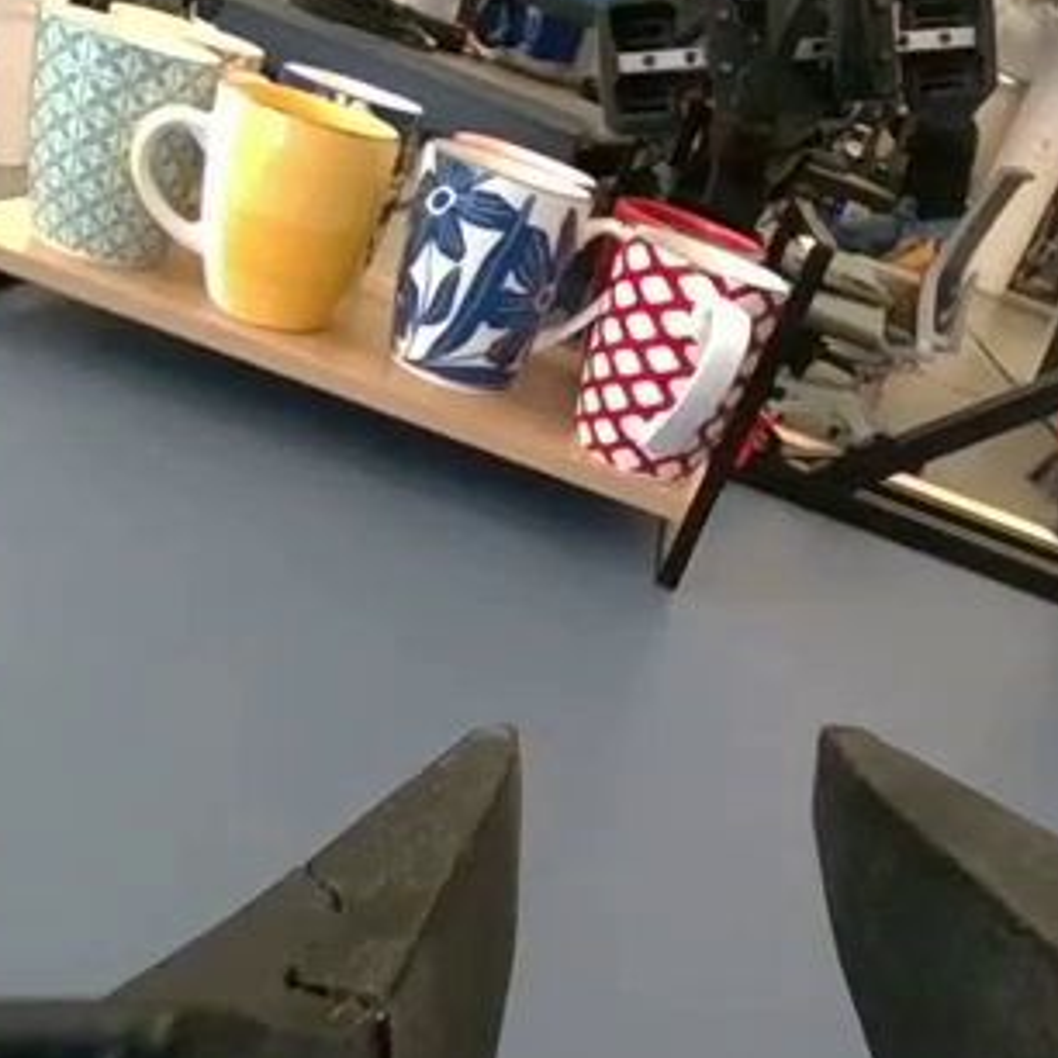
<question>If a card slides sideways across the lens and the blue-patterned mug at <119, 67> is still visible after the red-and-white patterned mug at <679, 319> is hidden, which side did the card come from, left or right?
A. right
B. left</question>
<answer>A</answer>
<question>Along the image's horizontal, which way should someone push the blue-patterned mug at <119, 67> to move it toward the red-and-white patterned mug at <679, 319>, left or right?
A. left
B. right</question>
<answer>B</answer>
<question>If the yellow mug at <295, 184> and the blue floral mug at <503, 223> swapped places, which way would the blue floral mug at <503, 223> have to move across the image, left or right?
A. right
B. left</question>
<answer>B</answer>
